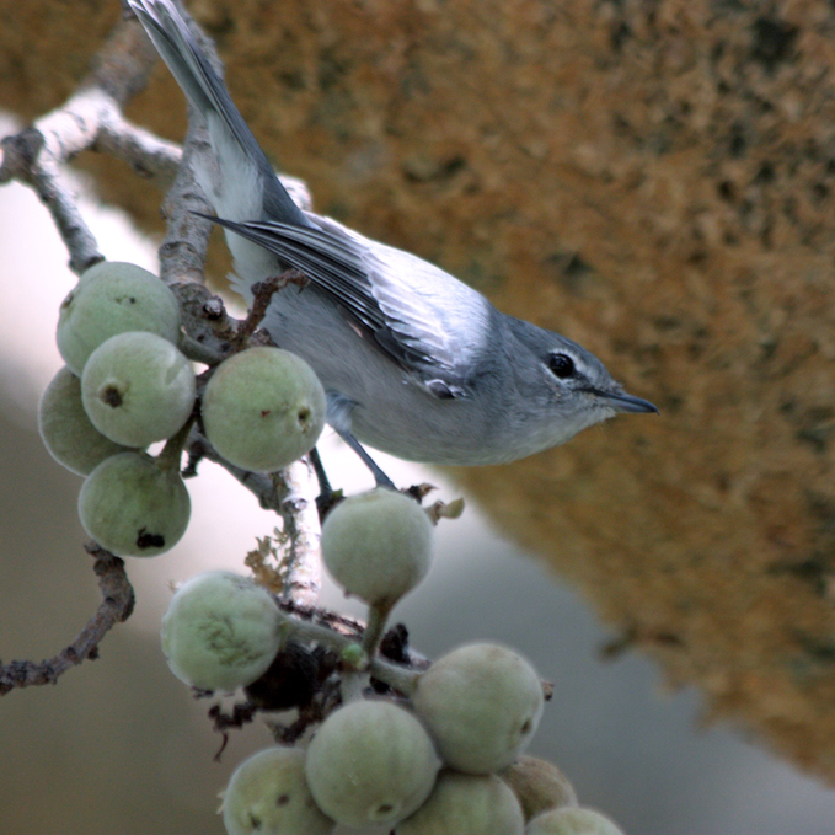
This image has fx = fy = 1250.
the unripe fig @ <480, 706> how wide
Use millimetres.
about 19 millimetres
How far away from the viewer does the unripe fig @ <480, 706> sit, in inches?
about 7.1 inches
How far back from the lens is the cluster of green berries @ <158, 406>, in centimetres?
about 19.5 centimetres
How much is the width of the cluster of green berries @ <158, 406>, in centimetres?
about 4.3 centimetres
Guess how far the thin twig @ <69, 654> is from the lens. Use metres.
about 0.200 metres
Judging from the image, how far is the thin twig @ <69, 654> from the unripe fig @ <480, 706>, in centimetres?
about 6.8 centimetres
